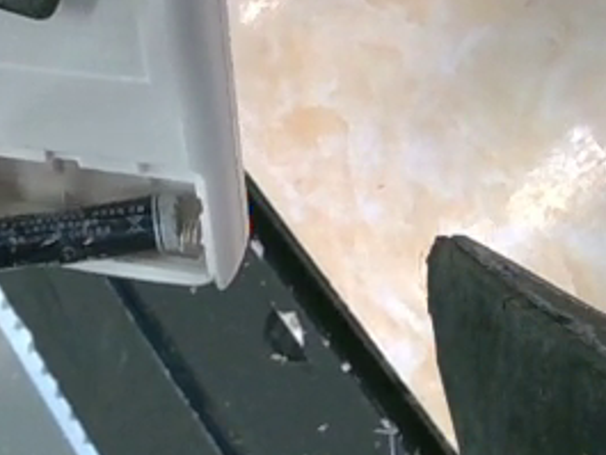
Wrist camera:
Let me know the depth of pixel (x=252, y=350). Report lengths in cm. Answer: That's 35.4 cm.
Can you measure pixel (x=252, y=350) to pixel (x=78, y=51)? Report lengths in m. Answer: My estimate is 0.231 m.
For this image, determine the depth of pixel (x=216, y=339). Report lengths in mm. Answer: 362 mm from the camera.
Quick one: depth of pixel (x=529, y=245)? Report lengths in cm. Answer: 30.1 cm or so.
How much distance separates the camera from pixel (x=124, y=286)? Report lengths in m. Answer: I'd say 0.379 m.
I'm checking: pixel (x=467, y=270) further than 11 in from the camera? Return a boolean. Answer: False
